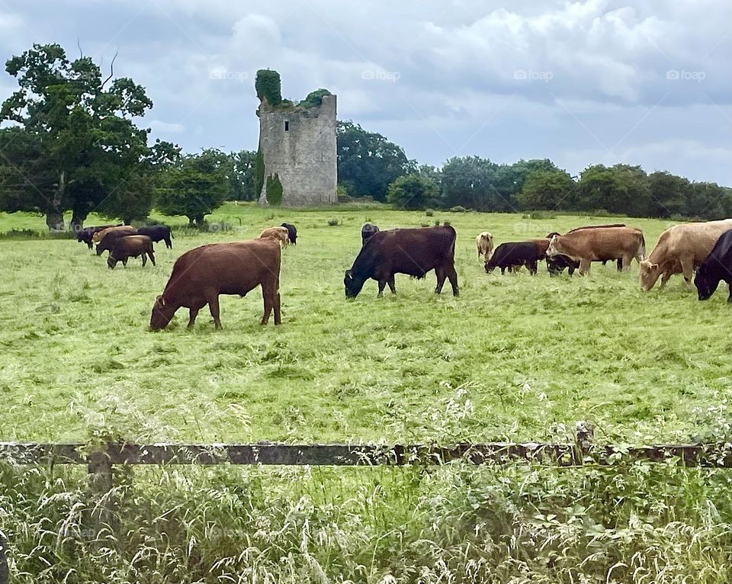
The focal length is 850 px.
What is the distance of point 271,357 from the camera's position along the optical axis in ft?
29.8

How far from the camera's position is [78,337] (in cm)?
1008

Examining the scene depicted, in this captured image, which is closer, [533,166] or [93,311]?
[93,311]

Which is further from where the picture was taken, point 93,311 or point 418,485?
point 93,311

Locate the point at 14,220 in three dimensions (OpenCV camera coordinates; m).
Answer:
(-11.20, -2.27, 27.16)

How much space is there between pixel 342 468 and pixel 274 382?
3.33 meters

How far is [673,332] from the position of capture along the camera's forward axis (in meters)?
9.99

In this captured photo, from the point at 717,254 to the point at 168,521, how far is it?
11.0 m

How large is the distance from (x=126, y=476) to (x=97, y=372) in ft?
16.2

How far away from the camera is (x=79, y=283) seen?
1426cm

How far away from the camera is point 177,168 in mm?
26234

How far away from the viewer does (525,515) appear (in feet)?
11.9

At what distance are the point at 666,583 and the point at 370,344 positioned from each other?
646 centimetres

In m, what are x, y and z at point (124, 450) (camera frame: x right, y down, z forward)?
(-1.06, 0.69, 3.72)

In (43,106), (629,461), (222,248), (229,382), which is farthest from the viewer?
(43,106)

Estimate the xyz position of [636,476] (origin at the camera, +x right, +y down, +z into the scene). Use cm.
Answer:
(117, 80, 367)

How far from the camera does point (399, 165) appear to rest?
3284 centimetres

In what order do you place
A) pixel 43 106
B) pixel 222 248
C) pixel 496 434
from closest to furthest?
pixel 496 434
pixel 222 248
pixel 43 106

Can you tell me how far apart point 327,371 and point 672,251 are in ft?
27.5

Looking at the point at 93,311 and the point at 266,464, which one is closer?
the point at 266,464

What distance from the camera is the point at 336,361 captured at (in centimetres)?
884

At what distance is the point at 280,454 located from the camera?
3.67 meters

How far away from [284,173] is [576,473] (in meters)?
26.5
